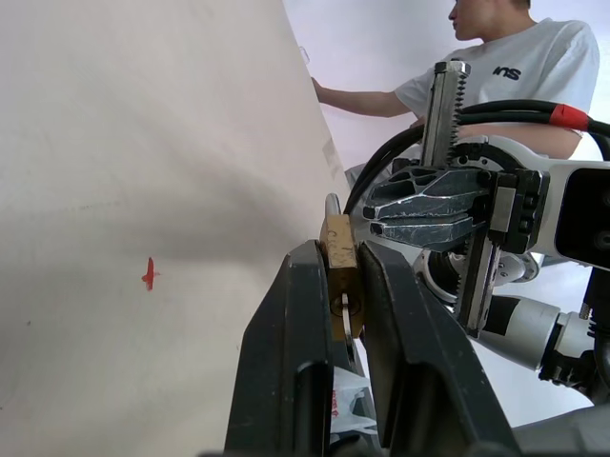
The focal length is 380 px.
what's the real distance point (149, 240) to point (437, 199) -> 0.130 m.
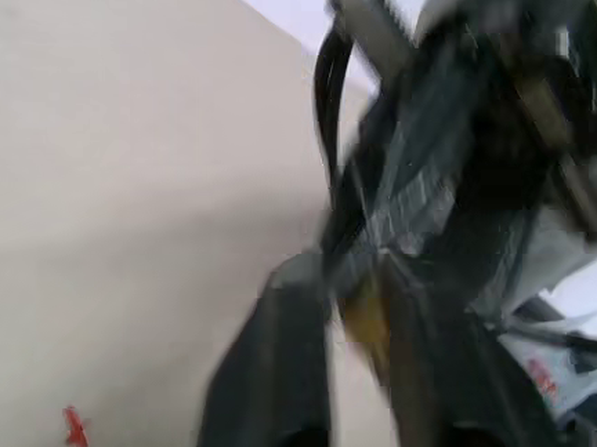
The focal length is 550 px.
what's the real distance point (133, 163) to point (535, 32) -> 0.220 m.
